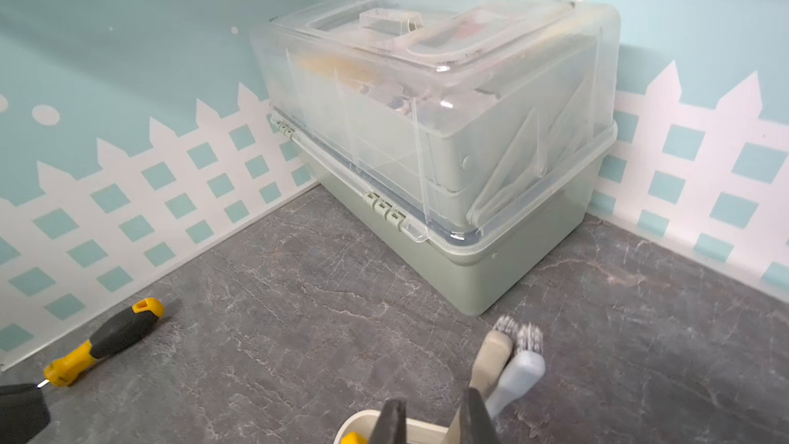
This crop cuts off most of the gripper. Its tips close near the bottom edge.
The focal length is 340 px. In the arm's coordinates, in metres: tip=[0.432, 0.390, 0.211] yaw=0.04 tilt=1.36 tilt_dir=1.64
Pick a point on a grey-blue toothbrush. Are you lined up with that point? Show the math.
Grey-blue toothbrush: at (523, 370)
Where the gripper would land if it went straight down: below the image
Error right in the image: about 0.031 m
Error up in the image: about 0.022 m
Image right, in the arm's axes = (cos(yaw), sin(yaw)) = (cos(0.04), sin(0.04)) = (0.999, 0.040)
Image up, in the arm's axes = (-sin(yaw), cos(yaw)) = (-0.040, 0.999)
Move = error right * image right + error up * image up = 0.031 * (0.999, 0.040) + 0.022 * (-0.040, 0.999) = (0.030, 0.023) m
New position = tip + move = (0.432, 0.390) + (0.030, 0.023) = (0.462, 0.413) m
Distance to move = sqrt(0.030^2 + 0.023^2) = 0.038 m
Lined up (within 0.02 m)? 0.038 >= 0.02, so no
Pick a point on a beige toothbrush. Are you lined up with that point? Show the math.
Beige toothbrush: at (492, 356)
Where the gripper would land if it went straight down: below the image
Error right in the image: about 0.021 m
Error up in the image: about 0.027 m
Image right, in the arm's axes = (cos(yaw), sin(yaw)) = (cos(0.04), sin(0.04)) = (0.999, 0.040)
Image up, in the arm's axes = (-sin(yaw), cos(yaw)) = (-0.040, 0.999)
Move = error right * image right + error up * image up = 0.021 * (0.999, 0.040) + 0.027 * (-0.040, 0.999) = (0.020, 0.028) m
New position = tip + move = (0.432, 0.390) + (0.020, 0.028) = (0.452, 0.418) m
Distance to move = sqrt(0.020^2 + 0.028^2) = 0.034 m
Lined up (within 0.02 m)? 0.034 >= 0.02, so no
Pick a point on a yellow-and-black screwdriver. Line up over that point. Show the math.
Yellow-and-black screwdriver: at (103, 339)
Where the gripper would land if it went straight down: below the image
Error right in the image: about -0.364 m
Error up in the image: about 0.168 m
Image right, in the arm's axes = (cos(yaw), sin(yaw)) = (cos(0.04), sin(0.04)) = (0.999, 0.040)
Image up, in the arm's axes = (-sin(yaw), cos(yaw)) = (-0.040, 0.999)
Move = error right * image right + error up * image up = -0.364 * (0.999, 0.040) + 0.168 * (-0.040, 0.999) = (-0.370, 0.153) m
New position = tip + move = (0.432, 0.390) + (-0.370, 0.153) = (0.062, 0.543) m
Distance to move = sqrt((-0.370)^2 + 0.153^2) = 0.400 m
Lined up before the move (within 0.02 m)? 0.400 >= 0.02, so no
